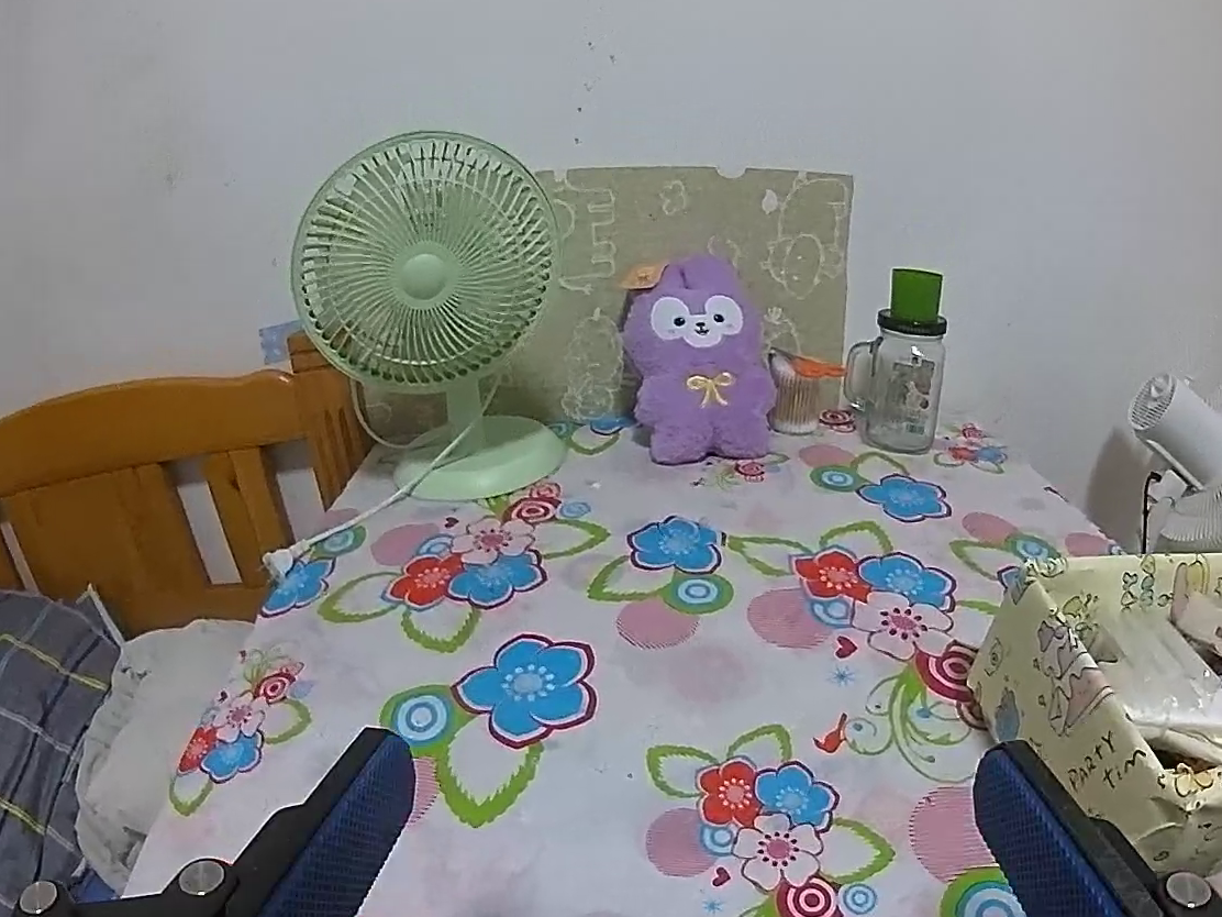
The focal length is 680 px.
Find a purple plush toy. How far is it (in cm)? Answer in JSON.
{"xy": [691, 337], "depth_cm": 63.6}
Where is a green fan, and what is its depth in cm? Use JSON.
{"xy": [422, 257], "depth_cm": 44.1}
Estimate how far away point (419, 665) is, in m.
0.398
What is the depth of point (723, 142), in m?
0.634
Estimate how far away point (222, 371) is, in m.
0.657
